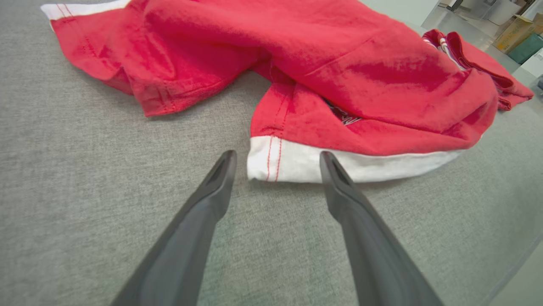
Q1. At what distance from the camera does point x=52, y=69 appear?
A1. 13.6 cm.

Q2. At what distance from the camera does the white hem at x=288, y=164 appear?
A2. 11.3 cm.

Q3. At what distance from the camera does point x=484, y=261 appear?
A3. 15.0 cm.

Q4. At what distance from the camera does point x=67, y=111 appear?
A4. 12.1 cm.

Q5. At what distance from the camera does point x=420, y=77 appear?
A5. 15.5 cm.

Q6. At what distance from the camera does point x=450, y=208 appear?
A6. 16.3 cm.

